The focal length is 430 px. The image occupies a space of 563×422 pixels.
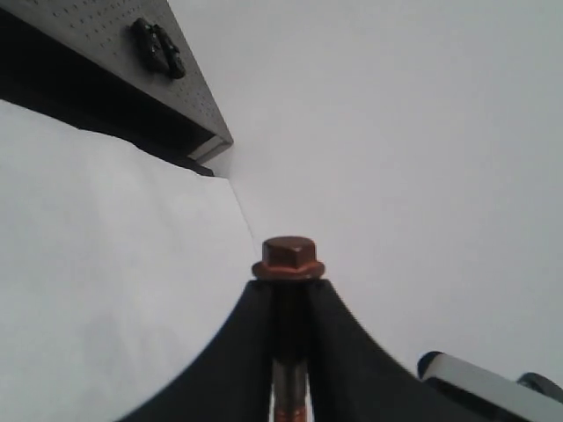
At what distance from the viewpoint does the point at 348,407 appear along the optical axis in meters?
0.062

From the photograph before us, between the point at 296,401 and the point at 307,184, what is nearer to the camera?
the point at 296,401

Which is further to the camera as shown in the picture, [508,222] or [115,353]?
[508,222]

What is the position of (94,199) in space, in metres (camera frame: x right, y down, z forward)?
(-0.201, 0.007, 0.469)

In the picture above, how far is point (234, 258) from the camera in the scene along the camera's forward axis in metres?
0.708

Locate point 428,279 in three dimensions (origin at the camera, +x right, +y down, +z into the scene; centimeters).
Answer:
(23.3, 13.8, 69.1)

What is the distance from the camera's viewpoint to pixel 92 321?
1.253 feet

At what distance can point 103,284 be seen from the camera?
0.416 meters

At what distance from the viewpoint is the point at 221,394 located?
6.7 cm

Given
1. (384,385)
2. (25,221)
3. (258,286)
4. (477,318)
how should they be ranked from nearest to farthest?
(384,385)
(258,286)
(25,221)
(477,318)

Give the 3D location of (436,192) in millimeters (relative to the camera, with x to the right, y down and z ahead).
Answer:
(250, 0, 703)

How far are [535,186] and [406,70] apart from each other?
274mm

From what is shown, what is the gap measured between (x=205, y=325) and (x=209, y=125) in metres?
0.386

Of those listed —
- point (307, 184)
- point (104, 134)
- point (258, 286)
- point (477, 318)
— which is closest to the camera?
point (258, 286)

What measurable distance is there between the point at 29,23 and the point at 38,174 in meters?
0.154

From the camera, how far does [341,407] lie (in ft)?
0.206

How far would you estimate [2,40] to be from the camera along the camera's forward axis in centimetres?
43.6

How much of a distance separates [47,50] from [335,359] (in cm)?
50.7

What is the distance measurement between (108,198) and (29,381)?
0.226 metres

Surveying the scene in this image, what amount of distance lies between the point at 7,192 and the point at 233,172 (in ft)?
1.678

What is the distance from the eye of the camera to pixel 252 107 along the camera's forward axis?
86.5cm

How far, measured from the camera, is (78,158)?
481mm

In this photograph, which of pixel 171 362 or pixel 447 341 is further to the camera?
pixel 447 341
